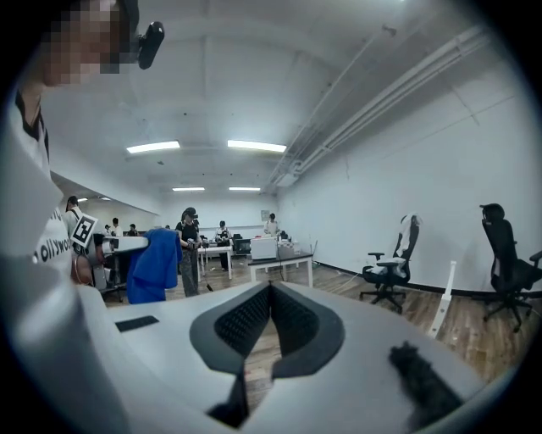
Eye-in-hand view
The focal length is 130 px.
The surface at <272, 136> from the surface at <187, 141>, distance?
239.1 cm
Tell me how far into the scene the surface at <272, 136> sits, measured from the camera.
321.3 cm
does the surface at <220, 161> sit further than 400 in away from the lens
Nope
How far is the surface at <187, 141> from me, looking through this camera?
285.0 cm
